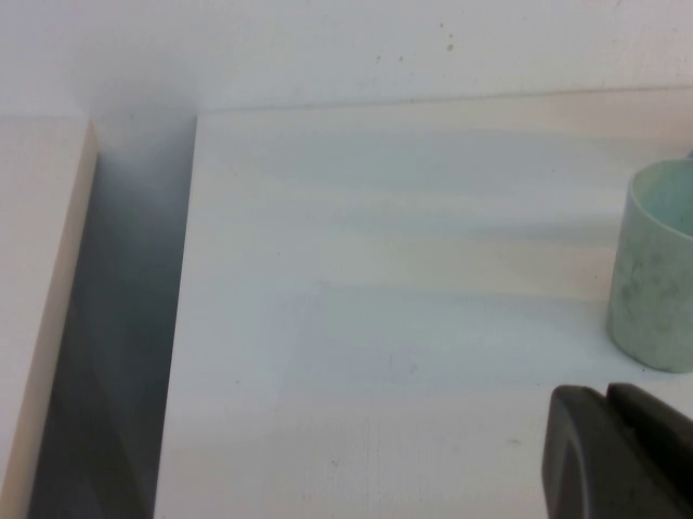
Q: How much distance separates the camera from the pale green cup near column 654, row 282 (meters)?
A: It's 0.303 m away.
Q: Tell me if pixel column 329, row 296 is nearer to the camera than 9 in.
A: Nope
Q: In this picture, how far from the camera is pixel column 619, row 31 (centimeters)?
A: 60.3 cm from the camera.
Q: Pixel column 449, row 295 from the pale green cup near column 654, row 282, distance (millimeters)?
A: Roughly 123 mm in a straight line.
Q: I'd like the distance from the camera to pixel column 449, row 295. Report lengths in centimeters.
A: Looks like 39.7 cm.
